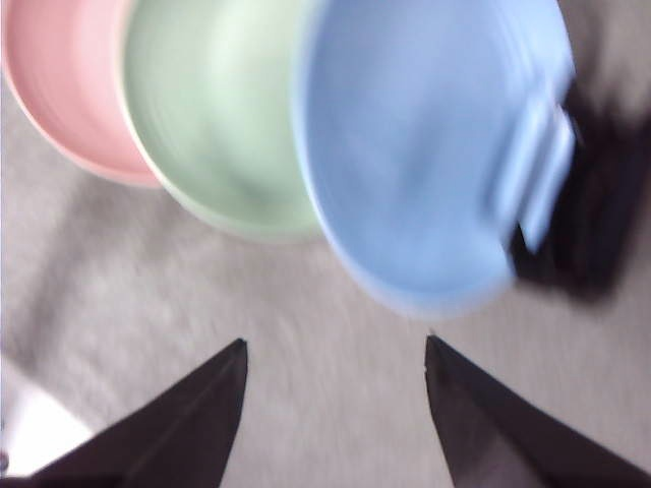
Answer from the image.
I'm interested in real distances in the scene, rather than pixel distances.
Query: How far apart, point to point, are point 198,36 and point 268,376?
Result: 25.2 centimetres
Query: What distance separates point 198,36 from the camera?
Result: 31.3 centimetres
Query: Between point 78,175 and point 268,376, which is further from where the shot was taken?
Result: Point 78,175
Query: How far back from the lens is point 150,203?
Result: 45.0 centimetres
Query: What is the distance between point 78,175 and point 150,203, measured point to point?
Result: 11.9 centimetres
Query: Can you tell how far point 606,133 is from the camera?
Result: 28.6 centimetres
